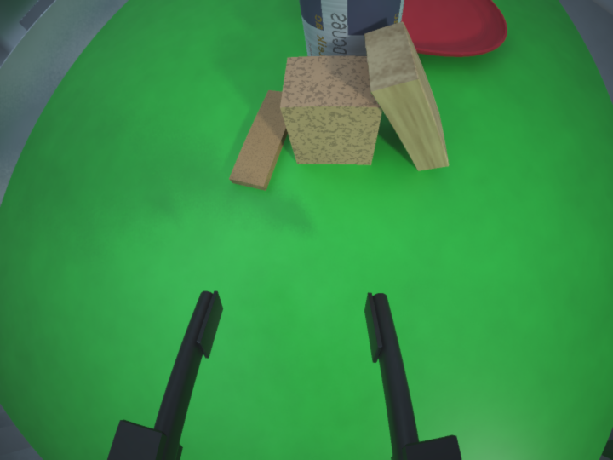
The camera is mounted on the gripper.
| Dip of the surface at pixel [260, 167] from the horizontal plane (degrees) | 0 |
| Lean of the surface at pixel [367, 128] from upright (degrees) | 0 |
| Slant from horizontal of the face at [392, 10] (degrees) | 90 |
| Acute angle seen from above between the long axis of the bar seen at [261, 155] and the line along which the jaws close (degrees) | 74 |
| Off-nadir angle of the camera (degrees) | 16 |
